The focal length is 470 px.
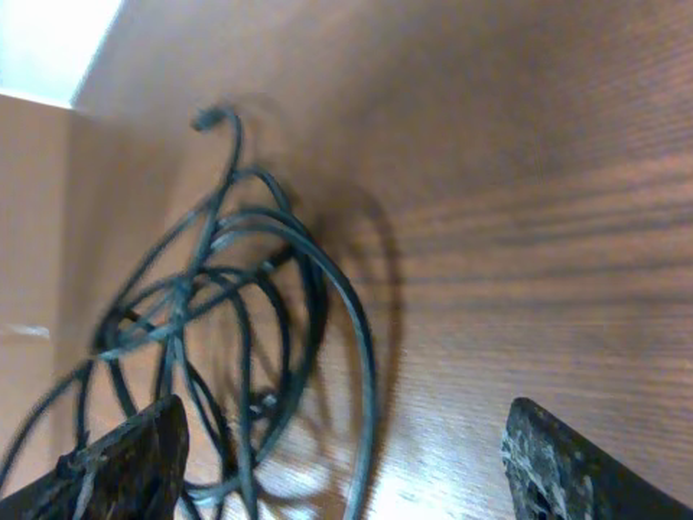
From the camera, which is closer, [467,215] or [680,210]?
[680,210]

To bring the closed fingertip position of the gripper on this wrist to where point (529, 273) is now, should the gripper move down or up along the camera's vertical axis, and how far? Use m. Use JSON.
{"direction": "up", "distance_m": 0.030}

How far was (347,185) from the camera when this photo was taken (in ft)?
0.71

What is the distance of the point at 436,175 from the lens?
176 mm

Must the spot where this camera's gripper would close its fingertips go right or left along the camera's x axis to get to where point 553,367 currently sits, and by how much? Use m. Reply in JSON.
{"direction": "right", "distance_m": 0.061}

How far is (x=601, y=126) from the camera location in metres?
0.13

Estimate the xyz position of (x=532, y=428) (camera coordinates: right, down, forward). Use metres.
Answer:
(0.033, 0.030, 0.082)

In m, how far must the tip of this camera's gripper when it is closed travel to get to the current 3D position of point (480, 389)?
0.07

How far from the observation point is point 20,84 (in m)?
0.79

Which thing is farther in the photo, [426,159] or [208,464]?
[208,464]

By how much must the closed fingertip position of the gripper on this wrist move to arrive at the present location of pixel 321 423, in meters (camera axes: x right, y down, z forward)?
(-0.011, 0.042, 0.124)

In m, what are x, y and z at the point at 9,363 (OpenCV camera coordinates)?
(-0.548, 0.168, 0.755)

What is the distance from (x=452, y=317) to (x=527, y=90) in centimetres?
7.9

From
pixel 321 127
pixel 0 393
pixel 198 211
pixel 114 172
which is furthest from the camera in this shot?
pixel 0 393

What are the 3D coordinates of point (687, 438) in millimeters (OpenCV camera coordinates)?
(81, 42, 111)

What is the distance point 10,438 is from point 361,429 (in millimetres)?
790

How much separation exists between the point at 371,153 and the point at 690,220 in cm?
12.4

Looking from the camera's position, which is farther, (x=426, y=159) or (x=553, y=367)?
(x=426, y=159)

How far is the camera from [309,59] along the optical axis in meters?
0.25

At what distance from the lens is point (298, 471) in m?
0.23

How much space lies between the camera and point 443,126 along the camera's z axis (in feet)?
0.58

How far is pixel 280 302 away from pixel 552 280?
5.76 inches

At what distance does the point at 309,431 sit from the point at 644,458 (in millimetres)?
146

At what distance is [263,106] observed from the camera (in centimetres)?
28.5

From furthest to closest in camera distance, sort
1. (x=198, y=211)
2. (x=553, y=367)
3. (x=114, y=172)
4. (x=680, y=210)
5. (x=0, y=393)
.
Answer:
(x=0, y=393) → (x=114, y=172) → (x=198, y=211) → (x=553, y=367) → (x=680, y=210)

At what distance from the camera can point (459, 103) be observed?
0.559 feet
